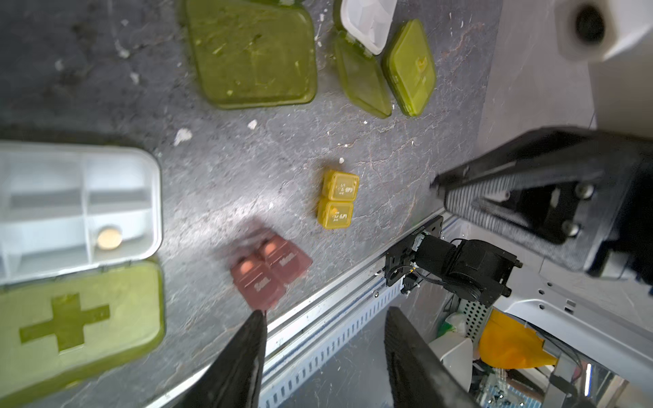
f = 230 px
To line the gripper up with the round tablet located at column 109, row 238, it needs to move 128 mm to the left.
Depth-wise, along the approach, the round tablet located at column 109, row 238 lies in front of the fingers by 47 mm.
